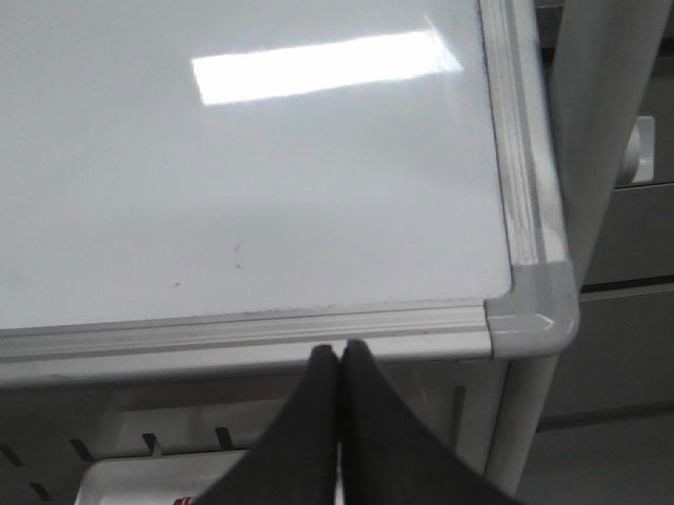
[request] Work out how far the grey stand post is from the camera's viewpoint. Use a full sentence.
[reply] The grey stand post appears at a camera distance of 17.2 centimeters.
